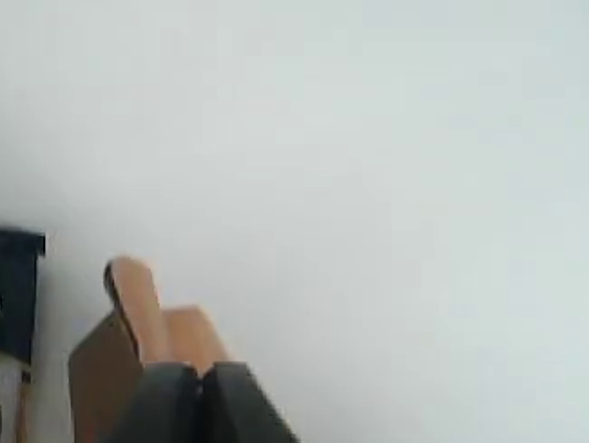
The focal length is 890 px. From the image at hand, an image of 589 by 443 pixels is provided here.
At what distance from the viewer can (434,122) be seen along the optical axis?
409mm

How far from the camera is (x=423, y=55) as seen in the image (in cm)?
41.9

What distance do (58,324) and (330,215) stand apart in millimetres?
125

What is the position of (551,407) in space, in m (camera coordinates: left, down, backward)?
(-0.101, 0.074, -0.372)

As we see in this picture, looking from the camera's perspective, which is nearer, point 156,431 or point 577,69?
point 156,431

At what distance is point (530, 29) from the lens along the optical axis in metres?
0.427

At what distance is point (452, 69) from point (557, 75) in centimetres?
4.6

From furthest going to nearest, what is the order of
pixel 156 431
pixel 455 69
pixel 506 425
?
pixel 455 69
pixel 506 425
pixel 156 431

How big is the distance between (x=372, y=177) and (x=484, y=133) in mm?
54

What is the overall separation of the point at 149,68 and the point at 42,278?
0.360ft

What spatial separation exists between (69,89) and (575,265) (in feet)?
0.764

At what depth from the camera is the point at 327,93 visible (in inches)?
16.13

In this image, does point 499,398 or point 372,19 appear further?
point 372,19

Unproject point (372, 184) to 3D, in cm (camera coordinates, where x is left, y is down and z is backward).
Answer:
(-3.4, -1.6, -39.7)

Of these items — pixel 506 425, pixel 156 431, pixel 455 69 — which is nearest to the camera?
pixel 156 431

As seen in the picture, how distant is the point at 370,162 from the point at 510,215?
0.063 metres

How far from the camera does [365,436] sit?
1.191 feet

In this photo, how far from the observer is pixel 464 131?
0.408m

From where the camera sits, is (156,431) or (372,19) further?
(372,19)

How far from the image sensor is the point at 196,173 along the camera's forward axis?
39.2 cm

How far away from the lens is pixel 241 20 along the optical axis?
0.420 m

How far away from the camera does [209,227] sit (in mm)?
385

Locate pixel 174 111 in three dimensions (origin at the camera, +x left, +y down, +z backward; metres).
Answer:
(0.054, -0.050, -0.401)
